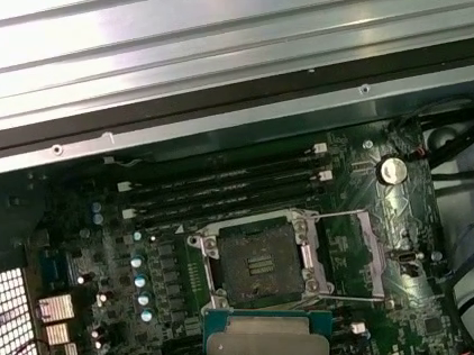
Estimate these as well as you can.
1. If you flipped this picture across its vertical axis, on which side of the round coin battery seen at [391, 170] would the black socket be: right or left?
right
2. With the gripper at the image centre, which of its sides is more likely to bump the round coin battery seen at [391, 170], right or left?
right
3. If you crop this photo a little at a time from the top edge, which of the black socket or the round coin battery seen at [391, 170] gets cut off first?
the round coin battery
